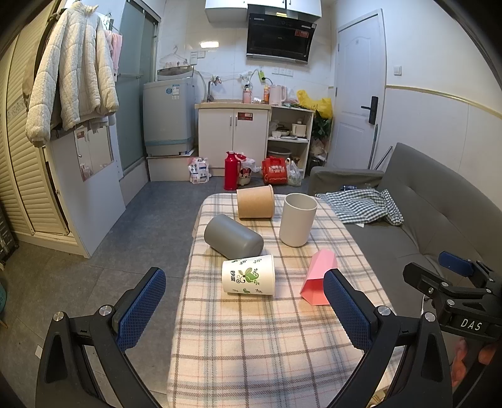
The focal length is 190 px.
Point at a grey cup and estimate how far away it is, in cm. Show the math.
Position in the image: (234, 237)
Edge pixels: (224, 256), (242, 225)
Span in pixels = √((242 - 224)² + (256 - 225)²) = 36 px
Real span ≈ 6.8 cm
Distance = focal length · real span / span in pixels = 190 · 6.8 / 36 = 35.9 cm
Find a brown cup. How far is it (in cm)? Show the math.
Position in the image: (255, 202)
Edge pixels: (237, 203), (274, 201)
Span in pixels = √((274 - 237)² + (203 - 201)²) = 37 px
Real span ≈ 8.9 cm
Distance = focal length · real span / span in pixels = 190 · 8.9 / 37 = 45.7 cm
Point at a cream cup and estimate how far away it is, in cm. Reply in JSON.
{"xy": [296, 220], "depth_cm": 37.9}
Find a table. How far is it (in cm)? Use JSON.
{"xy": [251, 360], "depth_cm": 21.3}
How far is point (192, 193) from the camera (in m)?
1.734
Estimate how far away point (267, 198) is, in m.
0.461
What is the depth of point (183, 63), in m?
1.664
